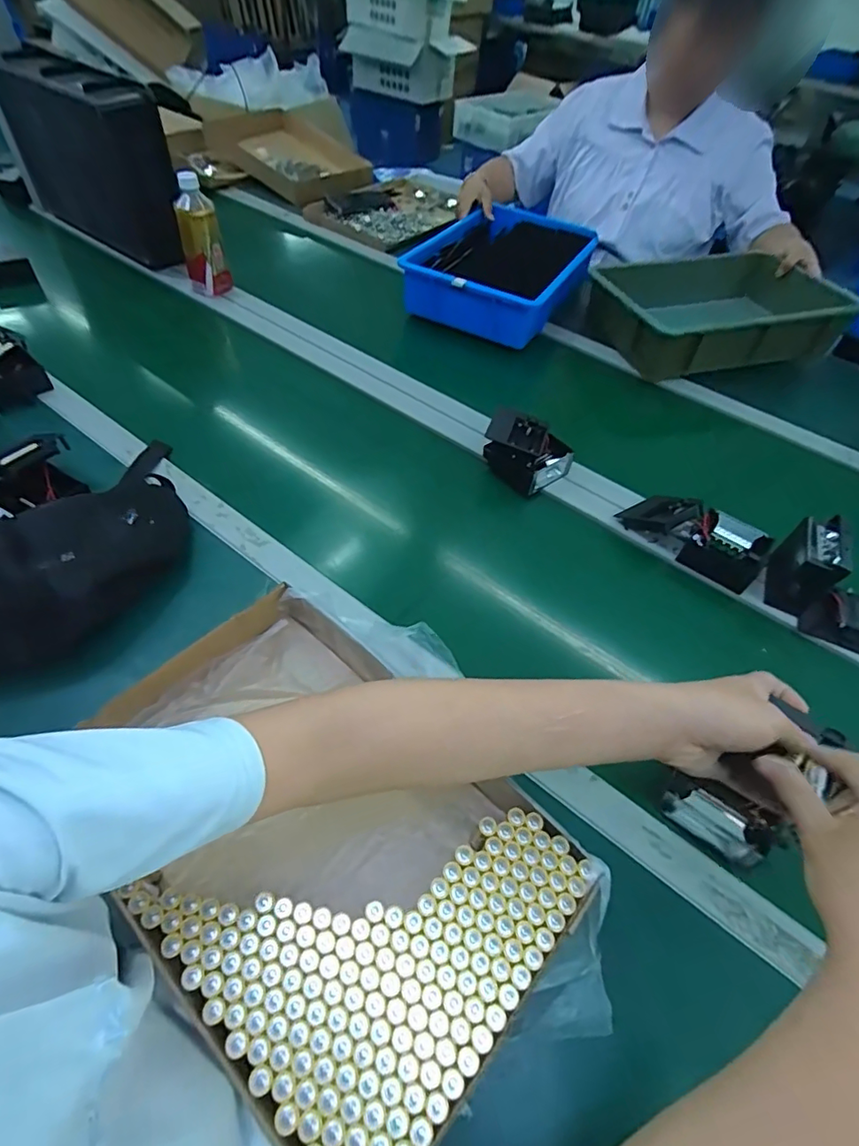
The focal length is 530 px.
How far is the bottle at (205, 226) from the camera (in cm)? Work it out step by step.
Edge pixels: (183, 171), (215, 297)
True size ~ 23.1 cm
Size in pixels = sqrt((215 - 183)**2 + (297 - 171)**2) = 130 px
Distance from the camera = focal length * true size / size in pixels = 530 * 23.1 / 130 = 94.2 cm
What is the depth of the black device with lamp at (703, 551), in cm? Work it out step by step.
Edge pixels: (626, 508), (758, 576)
True size ~ 18.8 cm
Size in pixels = sqrt((758 - 626)**2 + (576 - 508)**2) = 148 px
Distance from the camera = focal length * true size / size in pixels = 530 * 18.8 / 148 = 67.3 cm
